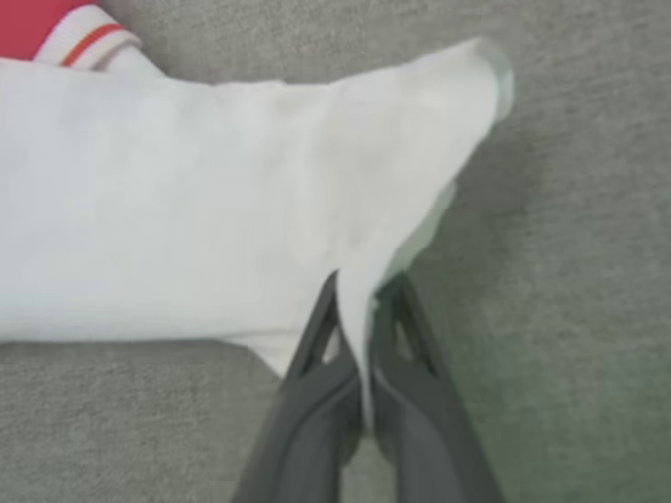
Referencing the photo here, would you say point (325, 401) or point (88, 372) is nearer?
point (325, 401)

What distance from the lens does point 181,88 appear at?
0.13 meters

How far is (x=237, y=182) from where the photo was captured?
0.12 metres

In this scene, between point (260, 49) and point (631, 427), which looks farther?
point (260, 49)

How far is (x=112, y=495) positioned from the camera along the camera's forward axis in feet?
0.42

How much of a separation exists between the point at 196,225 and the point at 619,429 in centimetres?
9.0

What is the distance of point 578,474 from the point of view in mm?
104

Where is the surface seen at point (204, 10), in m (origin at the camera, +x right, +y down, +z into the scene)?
(-0.034, -0.063, 0.155)

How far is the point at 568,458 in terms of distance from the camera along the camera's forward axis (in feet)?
0.34

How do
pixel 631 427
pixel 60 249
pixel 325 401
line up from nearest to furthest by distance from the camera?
pixel 325 401
pixel 631 427
pixel 60 249

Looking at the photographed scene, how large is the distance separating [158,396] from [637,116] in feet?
0.38

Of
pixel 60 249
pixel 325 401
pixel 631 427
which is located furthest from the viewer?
pixel 60 249

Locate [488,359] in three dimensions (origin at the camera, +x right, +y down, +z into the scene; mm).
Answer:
(29, 20, 112)

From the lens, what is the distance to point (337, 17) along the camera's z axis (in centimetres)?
14.2

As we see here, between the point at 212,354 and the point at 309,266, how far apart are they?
33 millimetres

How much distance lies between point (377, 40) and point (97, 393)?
4.02 inches

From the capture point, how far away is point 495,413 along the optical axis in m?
0.11

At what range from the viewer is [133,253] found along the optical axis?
12.6 cm

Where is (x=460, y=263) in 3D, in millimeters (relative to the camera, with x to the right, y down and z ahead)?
(25, 2, 119)

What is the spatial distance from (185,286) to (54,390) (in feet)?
0.15

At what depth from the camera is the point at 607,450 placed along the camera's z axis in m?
0.10
